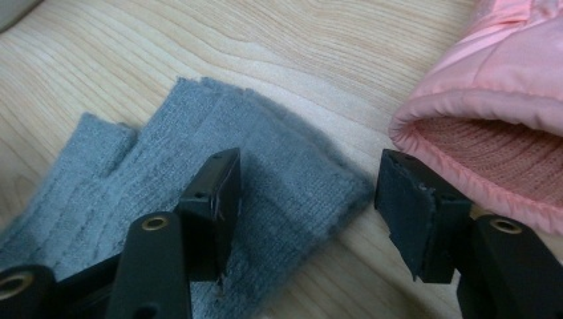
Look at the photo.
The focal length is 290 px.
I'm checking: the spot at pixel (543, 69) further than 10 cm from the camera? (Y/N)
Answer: N
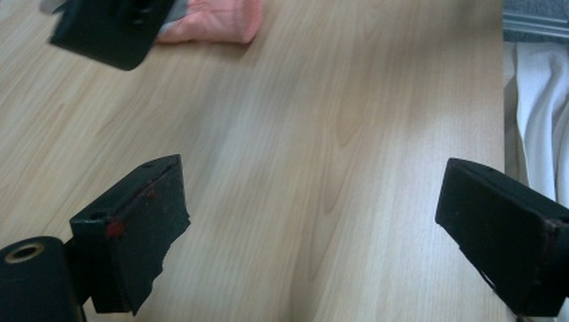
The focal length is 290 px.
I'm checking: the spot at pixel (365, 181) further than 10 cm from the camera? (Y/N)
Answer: Y
